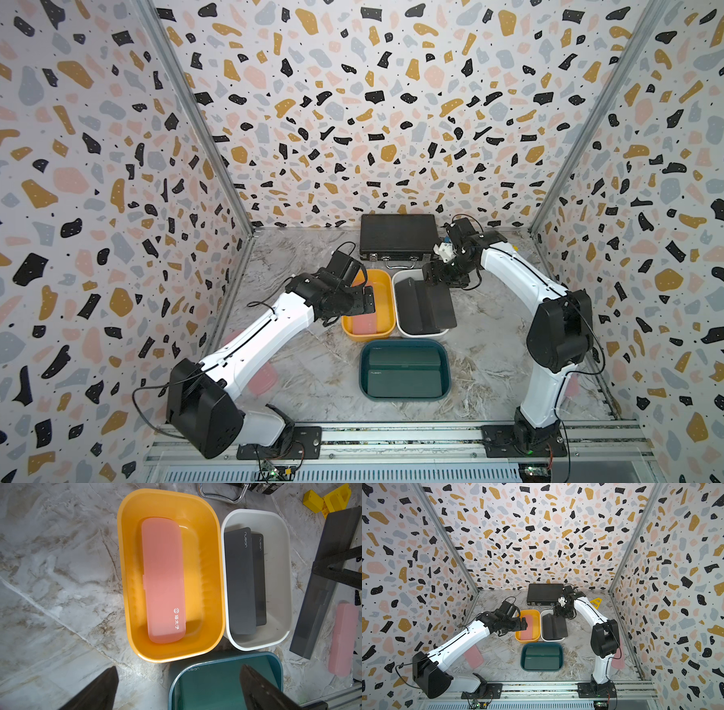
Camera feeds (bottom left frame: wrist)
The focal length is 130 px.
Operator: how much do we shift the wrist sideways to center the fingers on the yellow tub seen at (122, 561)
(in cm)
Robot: 7.9 cm to the left
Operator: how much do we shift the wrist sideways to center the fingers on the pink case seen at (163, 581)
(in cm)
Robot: 2.9 cm to the left
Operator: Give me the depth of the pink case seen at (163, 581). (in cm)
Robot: ~23.5 cm
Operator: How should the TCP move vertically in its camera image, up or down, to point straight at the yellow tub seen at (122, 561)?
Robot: Up
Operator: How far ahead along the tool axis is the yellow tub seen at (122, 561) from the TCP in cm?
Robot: ~12.1 cm
